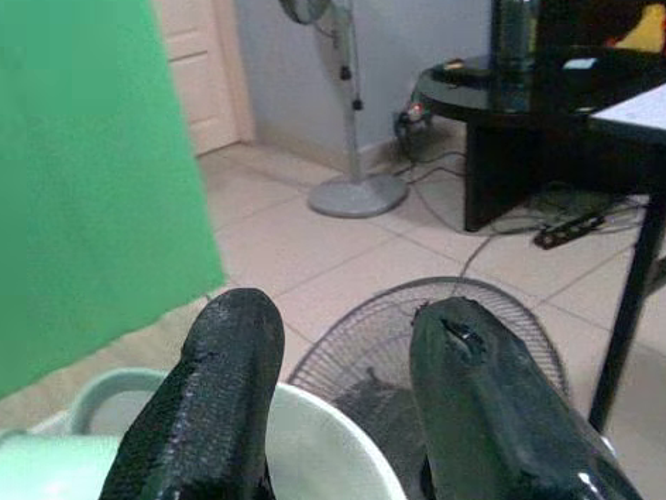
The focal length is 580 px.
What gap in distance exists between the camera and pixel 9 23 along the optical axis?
0.905 feet

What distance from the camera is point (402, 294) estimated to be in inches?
26.95

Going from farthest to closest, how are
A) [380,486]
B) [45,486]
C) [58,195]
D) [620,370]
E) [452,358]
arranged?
[620,370] > [58,195] > [380,486] > [45,486] > [452,358]

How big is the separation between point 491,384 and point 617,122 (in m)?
0.60

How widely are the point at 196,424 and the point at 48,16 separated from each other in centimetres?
29.2

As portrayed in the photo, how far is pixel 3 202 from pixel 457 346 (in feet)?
0.96

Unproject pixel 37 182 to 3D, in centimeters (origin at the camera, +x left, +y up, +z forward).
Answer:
(16.0, 3.6, 30.6)

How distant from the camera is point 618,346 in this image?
2.371ft

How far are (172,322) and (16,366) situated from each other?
0.10 m

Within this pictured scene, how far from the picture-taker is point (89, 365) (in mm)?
349

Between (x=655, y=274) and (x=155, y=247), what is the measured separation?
59.6cm

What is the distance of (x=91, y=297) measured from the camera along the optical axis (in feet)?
1.13

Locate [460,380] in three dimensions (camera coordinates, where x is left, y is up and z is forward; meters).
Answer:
(-0.017, -0.017, 0.076)

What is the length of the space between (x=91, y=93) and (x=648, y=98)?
1.873ft

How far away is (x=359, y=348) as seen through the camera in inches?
27.05

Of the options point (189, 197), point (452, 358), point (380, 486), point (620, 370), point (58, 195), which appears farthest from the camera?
point (620, 370)

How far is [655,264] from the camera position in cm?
67.1

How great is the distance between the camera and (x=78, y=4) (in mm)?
292

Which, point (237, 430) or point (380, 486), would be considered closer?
point (237, 430)

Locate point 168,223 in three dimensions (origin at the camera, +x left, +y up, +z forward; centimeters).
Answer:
(10.4, 1.7, 36.4)

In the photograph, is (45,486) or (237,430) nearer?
(237,430)

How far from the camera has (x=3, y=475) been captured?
0.520 ft

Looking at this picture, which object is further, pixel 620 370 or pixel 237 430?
pixel 620 370
